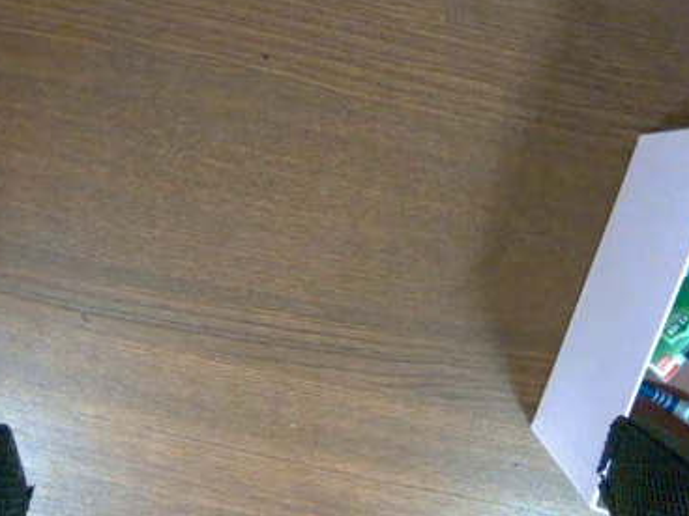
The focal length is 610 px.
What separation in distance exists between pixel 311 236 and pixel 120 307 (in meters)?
0.128

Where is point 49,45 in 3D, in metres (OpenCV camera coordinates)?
(-0.179, -0.129, 0.357)

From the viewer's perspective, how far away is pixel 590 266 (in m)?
0.371

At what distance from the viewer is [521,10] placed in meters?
0.352

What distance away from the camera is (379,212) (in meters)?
0.368

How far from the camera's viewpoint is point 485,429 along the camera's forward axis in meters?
0.386

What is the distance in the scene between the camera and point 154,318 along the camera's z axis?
37.8cm

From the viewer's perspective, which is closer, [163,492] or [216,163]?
[216,163]

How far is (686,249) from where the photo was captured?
277mm

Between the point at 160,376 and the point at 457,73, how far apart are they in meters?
0.261

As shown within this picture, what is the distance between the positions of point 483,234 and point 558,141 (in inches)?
2.76

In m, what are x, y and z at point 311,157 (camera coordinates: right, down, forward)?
(-0.020, -0.060, 0.364)

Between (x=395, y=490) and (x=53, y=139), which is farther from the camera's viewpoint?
(x=395, y=490)

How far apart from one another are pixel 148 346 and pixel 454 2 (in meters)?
0.279

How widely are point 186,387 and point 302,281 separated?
0.101 m

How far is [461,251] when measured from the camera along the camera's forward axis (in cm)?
37.1

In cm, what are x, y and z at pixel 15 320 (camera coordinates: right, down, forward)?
(-20.9, 4.0, 37.9)

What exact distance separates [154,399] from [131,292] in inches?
2.76

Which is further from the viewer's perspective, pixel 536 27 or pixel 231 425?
pixel 231 425

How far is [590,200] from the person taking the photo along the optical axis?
0.366 metres

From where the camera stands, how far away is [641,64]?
0.355 metres
